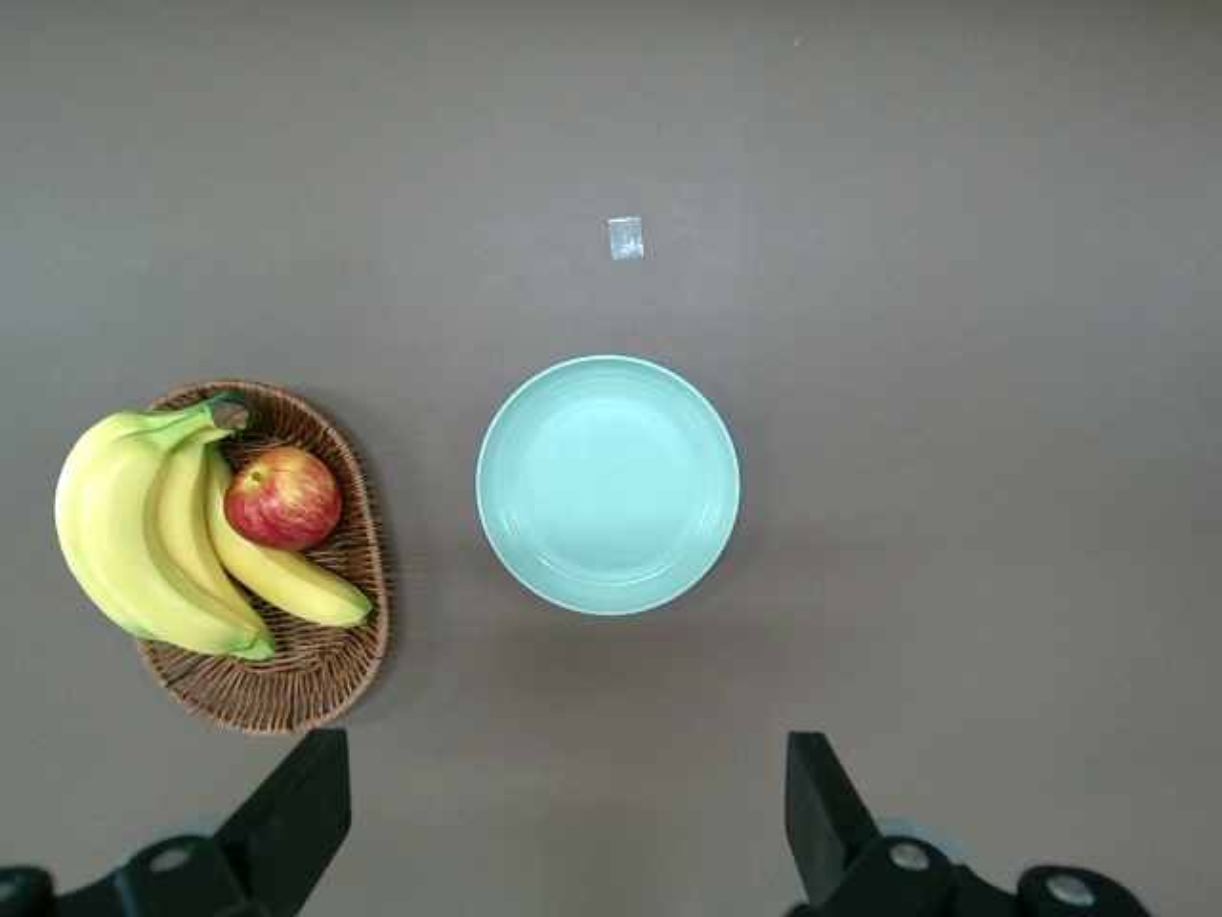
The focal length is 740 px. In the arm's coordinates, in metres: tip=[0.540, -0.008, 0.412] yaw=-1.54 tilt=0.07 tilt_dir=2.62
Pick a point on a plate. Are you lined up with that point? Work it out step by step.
Plate: pixel (608, 463)
Spot straight below the gripper: (624, 467)
Offset right in the picture ≈ -0.012 m
Offset up in the picture ≈ 0.002 m
Picture right, in the arm's axes = (cos(yaw), sin(yaw)) = (cos(-1.54), sin(-1.54)) = (0.031, -1.000)
Picture up, in the arm's axes = (-sin(yaw), cos(yaw)) = (1.000, 0.031)
Move = offset right × picture right + offset up × picture up = -0.012 × (0.031, -1.000) + 0.002 × (1.000, 0.031) = (0.002, 0.012) m
Target = tip + move = (0.540, -0.008) + (0.002, 0.012) = (0.542, 0.004) m
Length of the move = √(0.002² + 0.012²) = 0.012 m
Lined up (within 0.02 m)? 0.012 < 0.02, so yes
